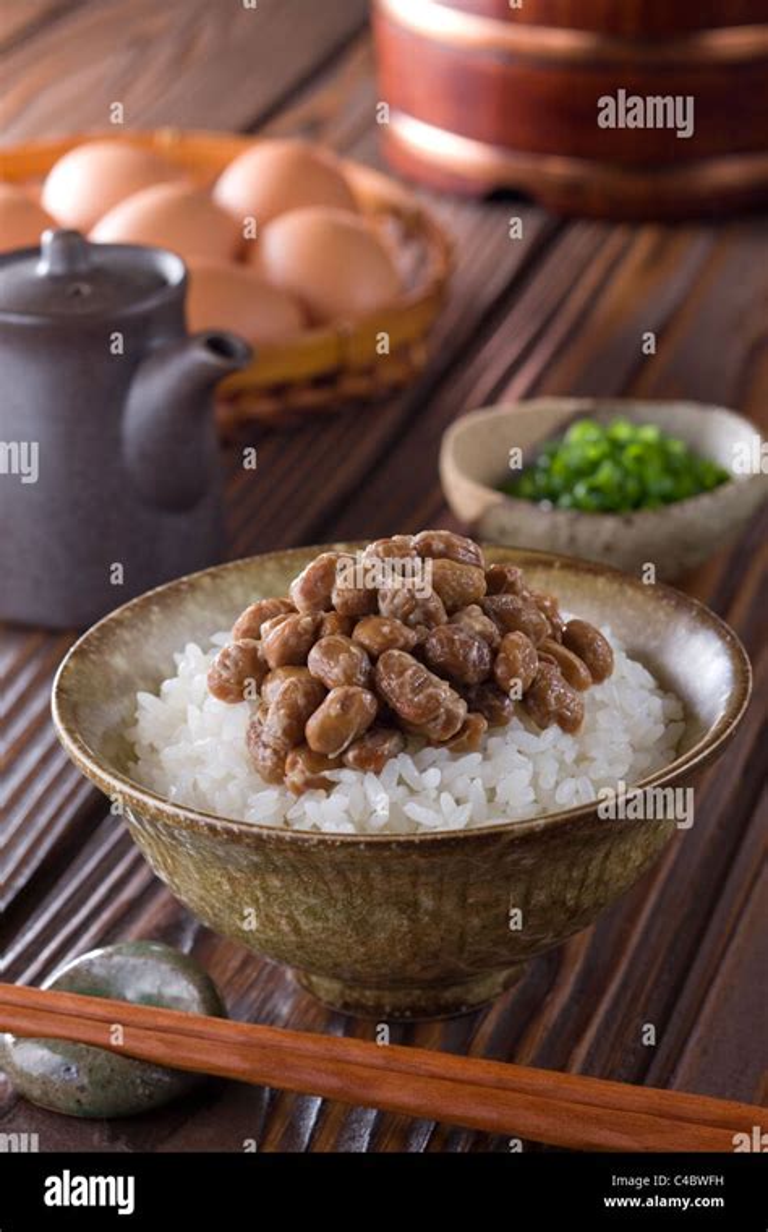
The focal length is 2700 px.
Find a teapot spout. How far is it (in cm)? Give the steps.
Location: (179, 419)
Edge pixels: (154, 504), (203, 333)
Span in pixels = sqrt((203 - 154)^2 + (504 - 333)^2) = 178 px
True span ≈ 4.7 cm
Distance = focal length * true span / span in pixels = 2700 * 4.7 / 178 = 71.3 cm
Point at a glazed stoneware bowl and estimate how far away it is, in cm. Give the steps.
Location: (389, 881)
Edge pixels: (68, 754), (686, 783)
Span in pixels = sqrt((686 - 68)^2 + (783 - 754)^2) = 619 px
True span ≈ 12.6 cm
Distance = focal length * true span / span in pixels = 2700 * 12.6 / 619 = 55.0 cm
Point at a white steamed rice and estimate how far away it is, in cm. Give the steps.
Location: (417, 775)
Edge pixels: (135, 765), (674, 751)
Span in pixels = sqrt((674 - 135)^2 + (765 - 751)^2) = 539 px
True span ≈ 11.3 cm
Distance = focal length * true span / span in pixels = 2700 * 11.3 / 539 = 56.6 cm
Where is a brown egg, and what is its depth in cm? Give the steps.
Location: (328, 263)
Edge pixels: (261, 234), (397, 292)
Span in pixels = sqrt((397 - 261)^2 + (292 - 234)^2) = 148 px
True span ≈ 4.6 cm
Distance = focal length * true span / span in pixels = 2700 * 4.6 / 148 = 83.9 cm
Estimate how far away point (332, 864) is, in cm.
53.0
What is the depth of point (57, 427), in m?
0.711
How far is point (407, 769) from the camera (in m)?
0.552
